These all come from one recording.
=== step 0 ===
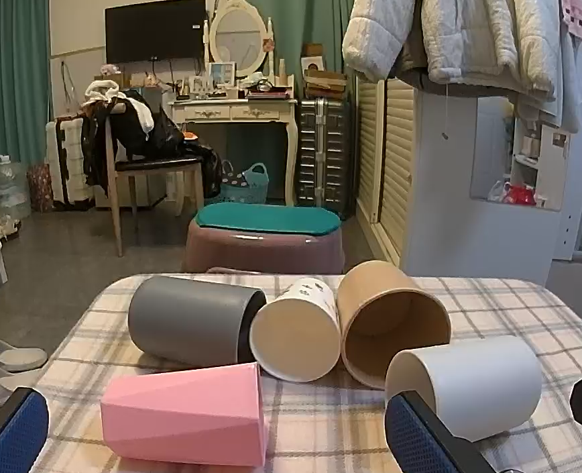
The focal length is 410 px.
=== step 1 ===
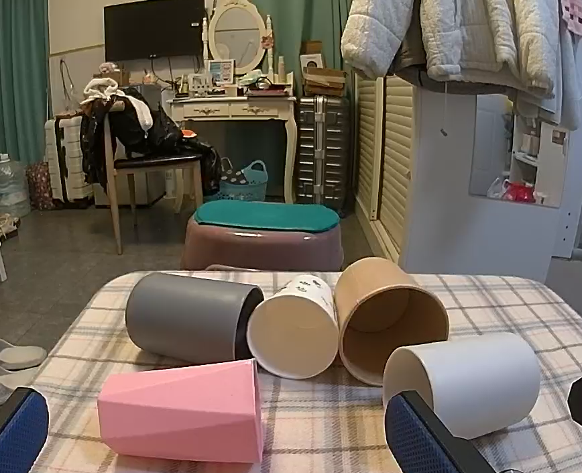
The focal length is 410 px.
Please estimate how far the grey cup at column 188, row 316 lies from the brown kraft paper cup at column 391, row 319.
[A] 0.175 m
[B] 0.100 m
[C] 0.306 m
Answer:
[A] 0.175 m
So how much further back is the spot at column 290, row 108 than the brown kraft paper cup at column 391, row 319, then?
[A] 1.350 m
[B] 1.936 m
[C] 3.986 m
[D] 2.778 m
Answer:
[B] 1.936 m
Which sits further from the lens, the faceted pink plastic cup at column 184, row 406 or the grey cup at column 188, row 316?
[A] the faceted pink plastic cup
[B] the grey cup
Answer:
[B] the grey cup
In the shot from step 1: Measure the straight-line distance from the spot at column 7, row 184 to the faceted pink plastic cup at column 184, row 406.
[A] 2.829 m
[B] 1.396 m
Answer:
[A] 2.829 m
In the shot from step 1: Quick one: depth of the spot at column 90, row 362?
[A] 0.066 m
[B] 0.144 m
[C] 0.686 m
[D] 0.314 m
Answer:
[D] 0.314 m
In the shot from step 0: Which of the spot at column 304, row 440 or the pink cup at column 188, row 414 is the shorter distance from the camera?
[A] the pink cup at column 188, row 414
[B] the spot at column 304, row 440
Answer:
[A] the pink cup at column 188, row 414
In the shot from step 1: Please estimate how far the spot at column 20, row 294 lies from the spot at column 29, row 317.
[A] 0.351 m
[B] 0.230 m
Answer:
[B] 0.230 m
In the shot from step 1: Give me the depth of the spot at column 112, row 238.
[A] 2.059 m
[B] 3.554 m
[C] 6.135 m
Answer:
[A] 2.059 m
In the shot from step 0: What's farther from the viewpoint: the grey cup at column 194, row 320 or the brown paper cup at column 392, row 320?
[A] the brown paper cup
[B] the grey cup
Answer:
[A] the brown paper cup
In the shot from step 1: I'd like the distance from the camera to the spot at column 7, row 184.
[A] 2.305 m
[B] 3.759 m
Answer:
[A] 2.305 m
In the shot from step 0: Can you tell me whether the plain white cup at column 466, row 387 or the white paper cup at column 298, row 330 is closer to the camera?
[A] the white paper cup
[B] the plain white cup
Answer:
[B] the plain white cup
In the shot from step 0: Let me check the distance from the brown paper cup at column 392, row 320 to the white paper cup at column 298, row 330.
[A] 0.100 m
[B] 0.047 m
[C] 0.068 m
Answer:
[A] 0.100 m
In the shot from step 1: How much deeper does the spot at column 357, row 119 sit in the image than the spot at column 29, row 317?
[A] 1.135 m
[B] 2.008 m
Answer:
[A] 1.135 m
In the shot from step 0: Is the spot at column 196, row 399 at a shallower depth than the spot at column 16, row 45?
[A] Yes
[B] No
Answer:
[A] Yes
